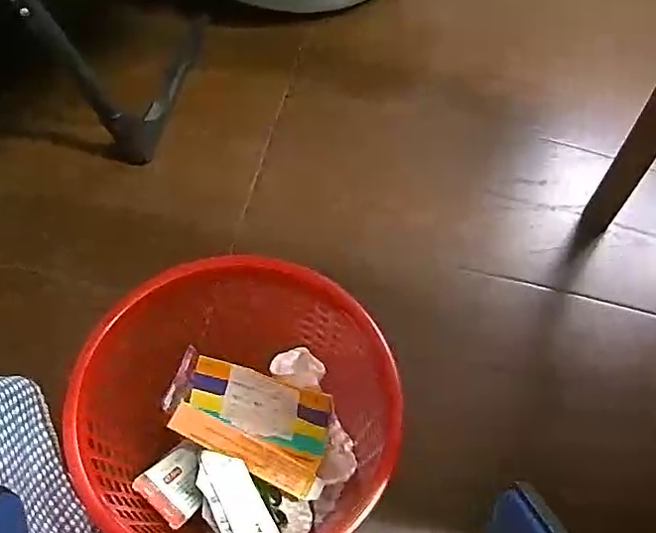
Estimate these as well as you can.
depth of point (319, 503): 394 mm
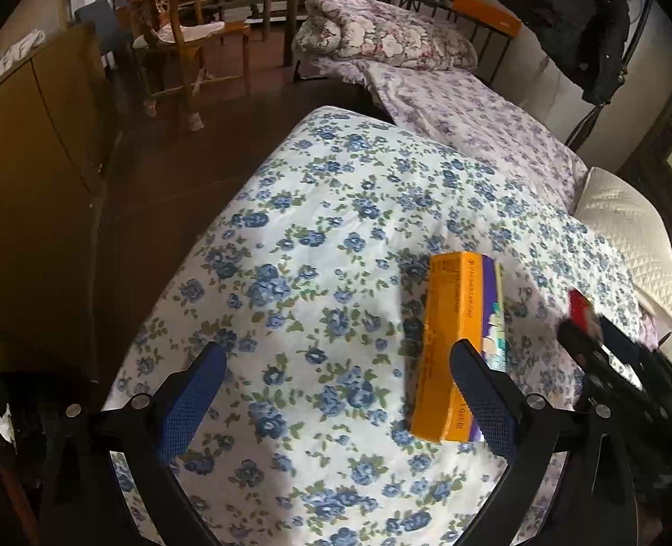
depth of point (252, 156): 956 mm
